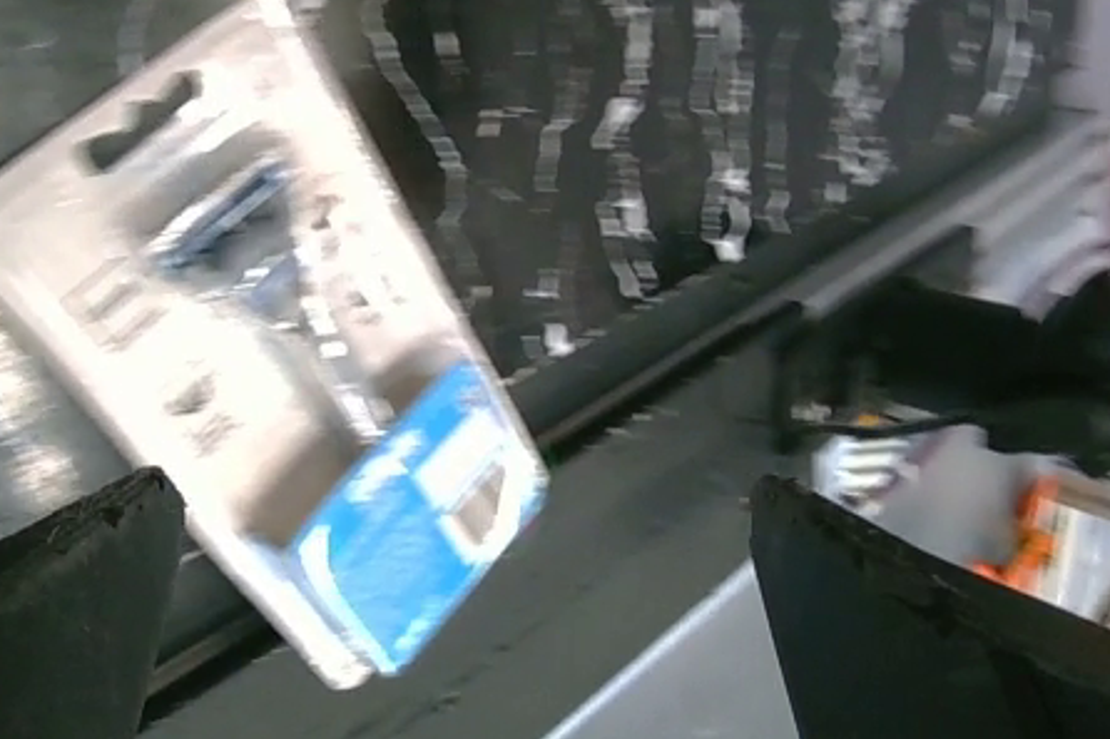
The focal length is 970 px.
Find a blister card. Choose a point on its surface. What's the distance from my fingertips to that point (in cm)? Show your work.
Where the fingertips would meet: at (471, 491), depth ~ 14.9 cm
Blister card: at (207, 250), depth ~ 24.1 cm
Ahead = object depth - fingertip depth = 24.1 - 14.9 = 9.2 cm
Right of the fingertips ~ -6.7 cm
Down from the fingertips ~ -4.8 cm
Straight-line distance = sqrt(ahead**2 + right**2 + down**2) = sqrt(9.2**2 + (-6.7)**2 + (-4.8)**2) = 12.4 cm
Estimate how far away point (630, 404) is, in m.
0.40
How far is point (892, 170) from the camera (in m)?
0.49
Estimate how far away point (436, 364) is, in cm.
31.1
